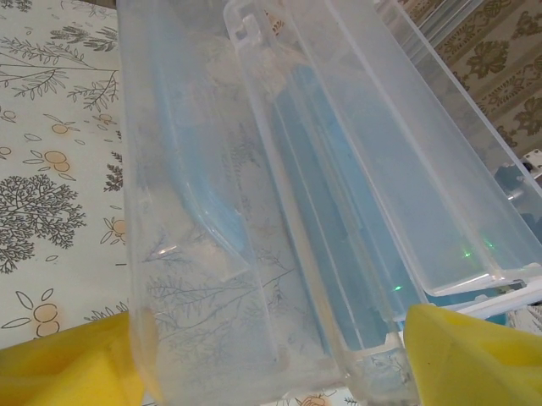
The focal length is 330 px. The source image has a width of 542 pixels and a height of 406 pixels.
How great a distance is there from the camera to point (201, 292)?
211 millimetres

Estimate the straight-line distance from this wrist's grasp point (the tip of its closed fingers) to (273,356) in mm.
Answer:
139

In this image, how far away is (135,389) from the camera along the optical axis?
0.271ft

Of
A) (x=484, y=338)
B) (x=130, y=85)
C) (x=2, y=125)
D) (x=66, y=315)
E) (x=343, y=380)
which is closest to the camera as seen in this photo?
(x=484, y=338)

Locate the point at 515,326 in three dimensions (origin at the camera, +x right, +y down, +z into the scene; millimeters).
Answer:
(323, 164, 437)

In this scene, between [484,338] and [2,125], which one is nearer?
[484,338]

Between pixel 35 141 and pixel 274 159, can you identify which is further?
pixel 274 159

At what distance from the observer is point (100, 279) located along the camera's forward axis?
181 mm

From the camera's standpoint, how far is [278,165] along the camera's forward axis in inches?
12.41

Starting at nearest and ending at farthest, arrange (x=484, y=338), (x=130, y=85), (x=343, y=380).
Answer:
(x=484, y=338)
(x=343, y=380)
(x=130, y=85)

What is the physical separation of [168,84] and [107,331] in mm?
265

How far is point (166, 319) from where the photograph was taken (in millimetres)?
190

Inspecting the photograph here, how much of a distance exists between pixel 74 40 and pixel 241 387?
11.44 inches

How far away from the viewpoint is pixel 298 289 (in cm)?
25.7

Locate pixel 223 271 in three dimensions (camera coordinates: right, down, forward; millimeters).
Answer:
(-35, 47, 227)

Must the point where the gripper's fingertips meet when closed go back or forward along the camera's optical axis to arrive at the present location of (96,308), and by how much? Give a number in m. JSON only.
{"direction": "forward", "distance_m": 0.079}

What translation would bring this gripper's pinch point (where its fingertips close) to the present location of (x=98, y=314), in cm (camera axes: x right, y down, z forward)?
(-9.4, 2.4, 7.8)

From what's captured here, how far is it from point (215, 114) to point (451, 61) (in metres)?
0.575

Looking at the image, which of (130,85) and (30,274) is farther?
(130,85)

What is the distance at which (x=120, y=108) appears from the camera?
25.4 cm

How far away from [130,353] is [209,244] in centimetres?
15.2

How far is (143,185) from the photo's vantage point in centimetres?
22.8

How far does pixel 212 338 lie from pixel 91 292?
73mm

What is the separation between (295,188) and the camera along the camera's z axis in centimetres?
30.3

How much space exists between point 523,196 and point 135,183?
1.083 ft

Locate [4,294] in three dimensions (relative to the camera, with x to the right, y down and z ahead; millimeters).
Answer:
(-127, 43, 154)

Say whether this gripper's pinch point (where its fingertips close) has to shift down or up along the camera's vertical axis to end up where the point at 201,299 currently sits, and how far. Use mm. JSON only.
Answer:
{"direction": "down", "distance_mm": 27}
